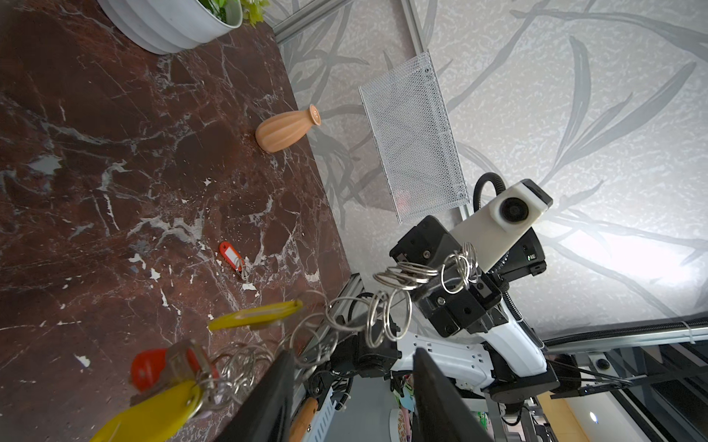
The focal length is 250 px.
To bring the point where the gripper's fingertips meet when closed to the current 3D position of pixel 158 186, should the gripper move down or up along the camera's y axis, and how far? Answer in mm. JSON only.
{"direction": "up", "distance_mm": 88}

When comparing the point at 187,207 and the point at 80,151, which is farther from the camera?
the point at 187,207

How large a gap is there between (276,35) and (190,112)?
0.506 meters

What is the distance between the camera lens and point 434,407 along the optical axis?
0.067 metres

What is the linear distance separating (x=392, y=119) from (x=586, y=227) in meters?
0.563

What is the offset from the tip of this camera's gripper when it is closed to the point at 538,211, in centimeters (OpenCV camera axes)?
(15.1, -5.7, 10.6)

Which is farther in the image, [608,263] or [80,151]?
[608,263]

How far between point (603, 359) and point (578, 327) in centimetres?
7.7

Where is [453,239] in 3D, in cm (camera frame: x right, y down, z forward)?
(9.3, 1.7, 23.1)

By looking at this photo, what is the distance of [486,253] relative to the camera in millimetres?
235

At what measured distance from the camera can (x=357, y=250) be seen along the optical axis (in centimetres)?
81.2

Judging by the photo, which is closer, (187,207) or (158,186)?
(158,186)

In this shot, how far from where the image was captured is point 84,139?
0.241 m

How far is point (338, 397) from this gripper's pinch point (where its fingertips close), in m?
0.522

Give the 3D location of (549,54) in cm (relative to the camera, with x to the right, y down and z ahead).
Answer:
(47.1, -37.1, 59.3)

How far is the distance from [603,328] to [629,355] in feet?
0.241

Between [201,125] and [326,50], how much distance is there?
19.89 inches

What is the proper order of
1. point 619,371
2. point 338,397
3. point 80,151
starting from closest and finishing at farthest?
point 80,151 → point 338,397 → point 619,371

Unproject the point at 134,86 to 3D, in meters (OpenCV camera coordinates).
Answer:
(-0.263, -0.151, 0.299)

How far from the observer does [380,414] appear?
693 millimetres

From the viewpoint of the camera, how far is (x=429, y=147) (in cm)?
67.6

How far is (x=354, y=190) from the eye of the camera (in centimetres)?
78.1

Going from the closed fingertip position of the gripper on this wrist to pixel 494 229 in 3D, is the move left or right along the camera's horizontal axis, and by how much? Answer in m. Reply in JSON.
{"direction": "right", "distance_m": 0.131}

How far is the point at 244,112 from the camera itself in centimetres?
48.5

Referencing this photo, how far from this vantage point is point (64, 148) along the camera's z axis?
225mm

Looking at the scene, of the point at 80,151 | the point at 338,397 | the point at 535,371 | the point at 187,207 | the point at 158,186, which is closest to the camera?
the point at 80,151

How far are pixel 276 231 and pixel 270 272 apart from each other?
7.9cm
